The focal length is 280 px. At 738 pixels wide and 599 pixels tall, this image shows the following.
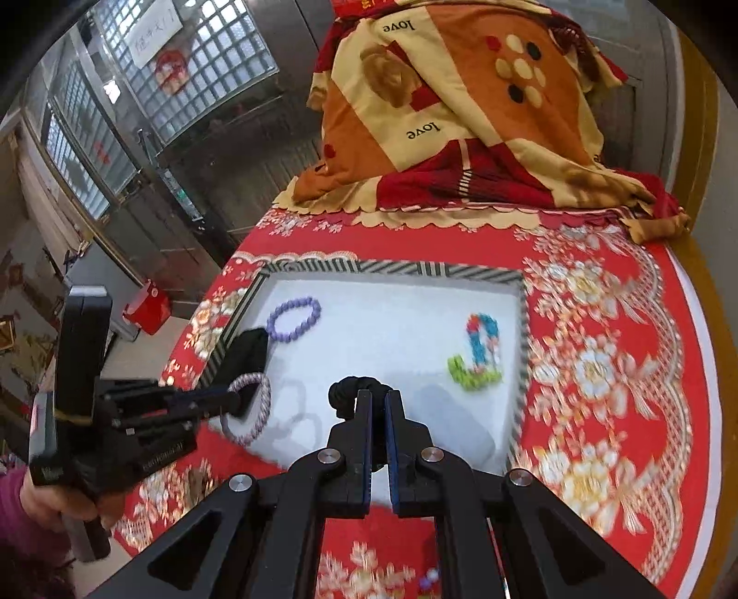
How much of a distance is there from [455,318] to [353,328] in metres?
0.109

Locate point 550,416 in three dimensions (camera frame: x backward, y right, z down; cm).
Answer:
(-20.2, 15.3, 7.7)

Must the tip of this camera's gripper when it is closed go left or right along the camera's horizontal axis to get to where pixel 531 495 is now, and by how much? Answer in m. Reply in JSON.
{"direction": "right", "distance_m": 0.038}

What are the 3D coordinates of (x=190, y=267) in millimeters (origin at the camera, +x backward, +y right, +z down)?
(-1381, -1053, -345)

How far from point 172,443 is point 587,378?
0.327 meters

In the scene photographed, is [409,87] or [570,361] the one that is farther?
[409,87]

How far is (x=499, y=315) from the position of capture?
26.6 cm

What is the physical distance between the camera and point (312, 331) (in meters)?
0.325

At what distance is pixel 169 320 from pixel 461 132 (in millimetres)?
2518

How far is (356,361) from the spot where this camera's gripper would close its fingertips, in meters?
0.158

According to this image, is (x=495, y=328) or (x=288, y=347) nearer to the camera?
(x=495, y=328)

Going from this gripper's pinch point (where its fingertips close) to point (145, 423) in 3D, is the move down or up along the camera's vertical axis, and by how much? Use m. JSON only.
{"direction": "down", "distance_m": 0.023}

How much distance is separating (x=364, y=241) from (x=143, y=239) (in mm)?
1826

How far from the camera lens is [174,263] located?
1.431 m

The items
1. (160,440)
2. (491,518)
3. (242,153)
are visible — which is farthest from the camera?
(242,153)

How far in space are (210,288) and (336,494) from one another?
47.2cm

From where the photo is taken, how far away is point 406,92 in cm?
36.1

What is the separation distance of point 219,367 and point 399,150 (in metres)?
0.439

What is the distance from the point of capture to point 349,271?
1.099 ft

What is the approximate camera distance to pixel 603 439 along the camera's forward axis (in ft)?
0.562

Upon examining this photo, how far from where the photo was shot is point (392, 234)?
0.388m

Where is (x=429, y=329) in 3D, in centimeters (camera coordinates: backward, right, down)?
(-28.2, 5.8, 0.3)

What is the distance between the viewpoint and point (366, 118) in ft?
1.338

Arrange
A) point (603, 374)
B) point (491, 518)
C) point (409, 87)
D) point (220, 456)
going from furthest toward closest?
point (409, 87) → point (220, 456) → point (603, 374) → point (491, 518)

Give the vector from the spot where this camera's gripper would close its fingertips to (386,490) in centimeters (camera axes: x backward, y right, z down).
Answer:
(-8.0, 1.1, 10.0)

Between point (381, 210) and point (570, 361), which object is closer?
point (570, 361)

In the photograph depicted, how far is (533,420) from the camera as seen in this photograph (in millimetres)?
206
